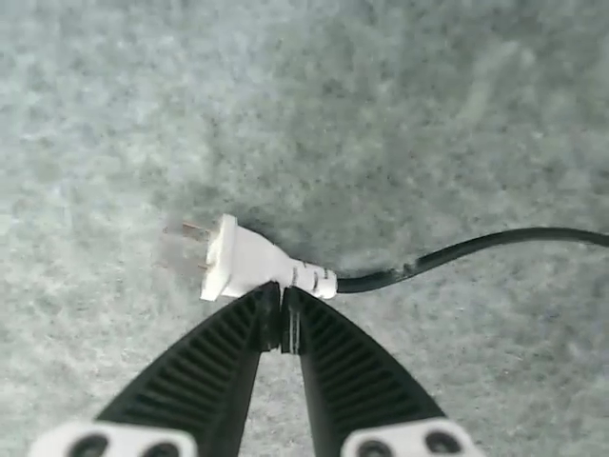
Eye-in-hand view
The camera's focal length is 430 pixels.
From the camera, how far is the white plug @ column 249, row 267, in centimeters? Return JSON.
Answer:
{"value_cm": 12.1}
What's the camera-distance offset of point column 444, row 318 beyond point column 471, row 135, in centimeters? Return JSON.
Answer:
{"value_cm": 2.6}
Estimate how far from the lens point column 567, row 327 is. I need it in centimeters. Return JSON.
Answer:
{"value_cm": 14.1}
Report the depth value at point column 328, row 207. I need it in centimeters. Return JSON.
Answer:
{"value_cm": 12.5}
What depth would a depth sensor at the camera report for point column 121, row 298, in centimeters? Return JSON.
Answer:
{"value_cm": 14.2}
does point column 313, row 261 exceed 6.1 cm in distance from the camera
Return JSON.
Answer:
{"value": true}
